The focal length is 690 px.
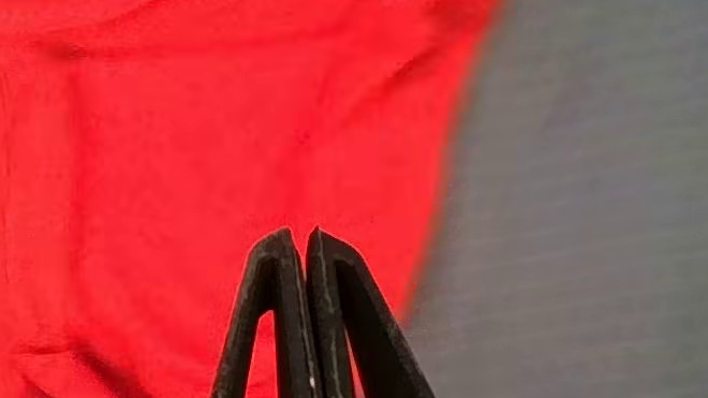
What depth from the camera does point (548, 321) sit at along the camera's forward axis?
218 mm

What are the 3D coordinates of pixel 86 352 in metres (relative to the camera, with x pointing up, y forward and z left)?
(-0.049, 0.208, 0.087)

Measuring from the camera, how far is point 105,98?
0.223 meters

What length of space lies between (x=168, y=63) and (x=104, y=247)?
6.5 cm

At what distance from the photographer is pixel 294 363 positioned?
9.3 cm

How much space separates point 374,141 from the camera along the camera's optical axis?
0.728 ft

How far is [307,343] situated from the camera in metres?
0.096

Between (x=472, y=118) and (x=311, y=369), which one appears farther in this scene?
(x=472, y=118)

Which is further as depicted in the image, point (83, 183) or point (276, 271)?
point (83, 183)

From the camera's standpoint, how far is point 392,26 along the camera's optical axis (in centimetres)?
22.4

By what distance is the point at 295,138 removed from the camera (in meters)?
0.226

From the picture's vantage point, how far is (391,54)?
8.75 inches

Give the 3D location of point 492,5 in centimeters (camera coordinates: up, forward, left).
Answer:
(6.0, 22.7, -4.1)

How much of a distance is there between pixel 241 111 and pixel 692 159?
0.138m

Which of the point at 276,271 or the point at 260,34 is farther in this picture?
the point at 260,34

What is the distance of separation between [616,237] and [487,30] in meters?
0.075

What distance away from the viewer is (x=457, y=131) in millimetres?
227

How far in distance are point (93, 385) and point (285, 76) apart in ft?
0.384

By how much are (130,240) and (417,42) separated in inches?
4.34

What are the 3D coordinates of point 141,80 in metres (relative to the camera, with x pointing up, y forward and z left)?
(0.040, 0.224, 0.072)

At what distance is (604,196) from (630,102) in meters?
0.030
